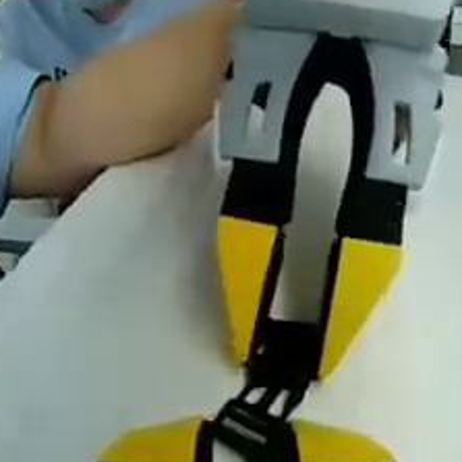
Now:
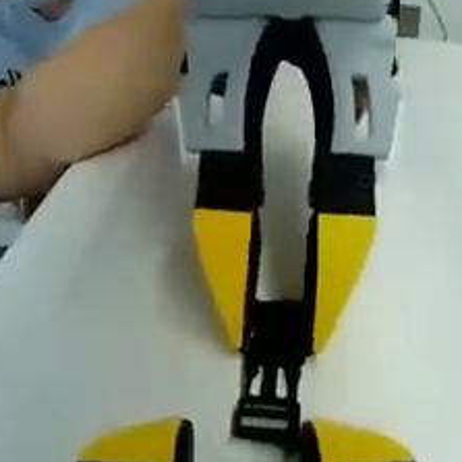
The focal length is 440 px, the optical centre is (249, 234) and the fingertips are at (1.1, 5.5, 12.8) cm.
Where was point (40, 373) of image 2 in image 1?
[45, 368]
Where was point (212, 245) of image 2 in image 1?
[232, 255]
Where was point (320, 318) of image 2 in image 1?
[330, 341]
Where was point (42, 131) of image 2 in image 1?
[81, 131]
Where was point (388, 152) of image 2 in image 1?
[422, 183]
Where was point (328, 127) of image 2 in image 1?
[365, 151]
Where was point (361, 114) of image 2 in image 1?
[400, 143]
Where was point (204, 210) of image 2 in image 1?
[229, 218]
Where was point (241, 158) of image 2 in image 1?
[274, 171]
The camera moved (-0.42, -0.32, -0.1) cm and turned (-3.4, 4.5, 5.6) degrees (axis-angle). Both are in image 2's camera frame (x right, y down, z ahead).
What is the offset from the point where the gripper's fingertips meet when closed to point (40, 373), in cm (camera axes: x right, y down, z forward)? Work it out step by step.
Match in image 1: (45, 368)
Lens distortion: too large to triangulate
Estimated depth ≈ 14.2 cm
Right of the camera ≈ -7.7 cm
Down from the camera ≈ 5.1 cm
From the fingertips = (right, down, depth) − fingertips = (-7.7, 5.1, 14.2) − (1.1, 5.5, 12.8) = (-8.8, -0.4, 1.4) cm
Is that point where the fingertips would close? no
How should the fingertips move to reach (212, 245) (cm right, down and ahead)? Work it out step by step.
Match in image 1: (232, 255)
Lens distortion: small
With the camera's turn undone = (232, 255) rotated by (3.4, -4.5, -5.6) degrees = (198, 232)
Parallax in x = 198 − 212 = -14 px
Pixels from centre = 198 − 249 = -51 px
Depth = (focal length × move right − pixels from centre × move ahead) ÷ parallax = (440 × (-0.42) − (-51) × (-0.1)) ÷ (-14) = (-184.8 − 5.1) ÷ (-14) = -189.9 ÷ (-14) = 13.6 cm
Right of the camera = (x − centre x) × depth ÷ focal length = (212 − 249) × 13.6 ÷ 440 = -1.1 cm
Down from the camera = (y − centre y) × depth ÷ focal length = (245 − 234) × 13.6 ÷ 440 = 0.3 cm
From the fingertips = (right, down, depth) − fingertips = (-1.1, 0.3, 13.6) − (1.1, 5.5, 12.8) = (-2.2, -5.2, 0.8) cm
Is that point where the fingertips would close? no
